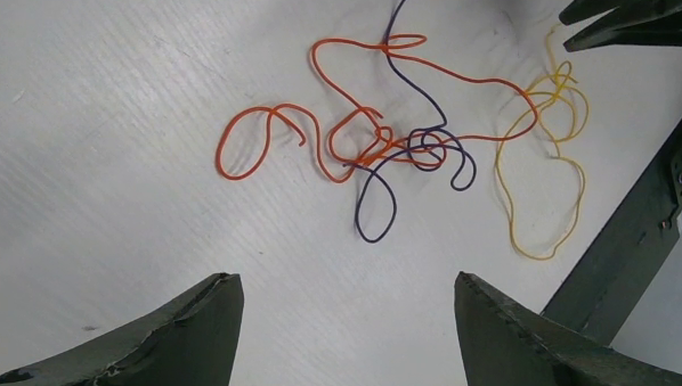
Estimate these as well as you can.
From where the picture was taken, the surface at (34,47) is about 0.196 m away.
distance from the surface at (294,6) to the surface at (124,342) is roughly 0.204 m
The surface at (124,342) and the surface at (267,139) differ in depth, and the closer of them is the surface at (124,342).
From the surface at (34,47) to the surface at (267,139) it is 0.102 m.
